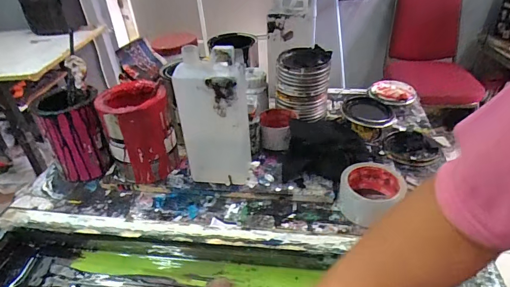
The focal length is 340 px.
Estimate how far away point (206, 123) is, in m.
0.504
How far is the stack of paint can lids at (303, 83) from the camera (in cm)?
68.5
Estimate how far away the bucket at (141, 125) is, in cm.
58.6
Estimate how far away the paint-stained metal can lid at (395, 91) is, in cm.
81.0
